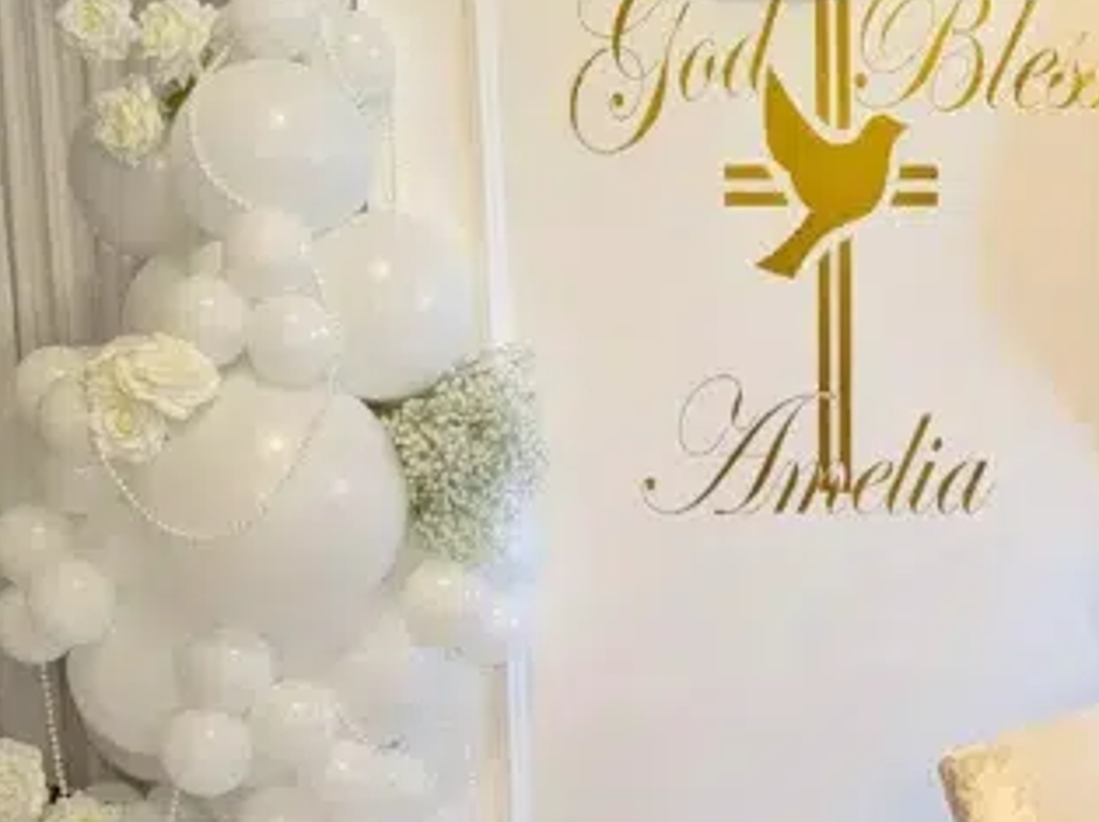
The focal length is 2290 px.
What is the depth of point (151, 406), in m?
2.385
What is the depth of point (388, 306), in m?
2.490
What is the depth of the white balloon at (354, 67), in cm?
255.3
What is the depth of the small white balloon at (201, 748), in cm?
245.3
